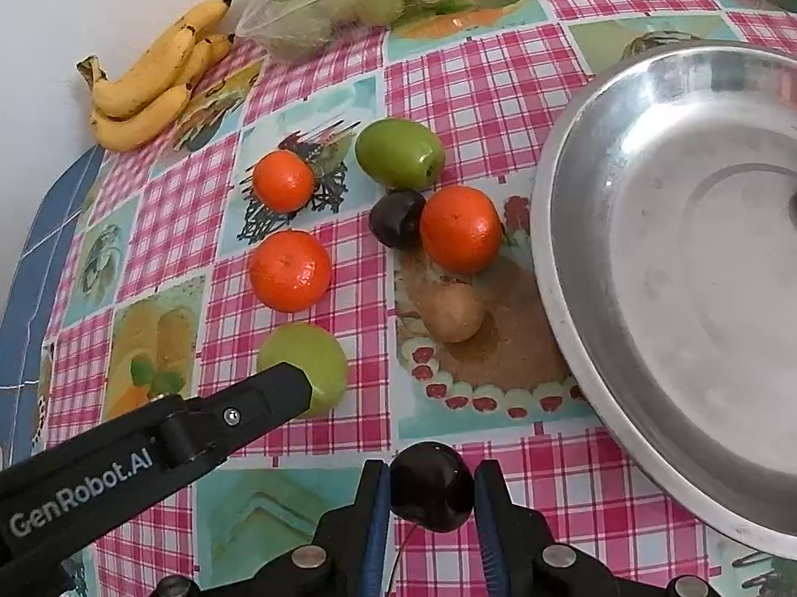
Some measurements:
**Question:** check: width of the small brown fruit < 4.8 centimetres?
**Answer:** Yep

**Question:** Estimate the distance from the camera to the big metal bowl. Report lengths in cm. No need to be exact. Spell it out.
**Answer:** Sixteen centimetres

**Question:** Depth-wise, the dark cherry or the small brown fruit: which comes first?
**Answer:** The dark cherry

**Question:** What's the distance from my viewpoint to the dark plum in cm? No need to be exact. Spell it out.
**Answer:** Nineteen centimetres

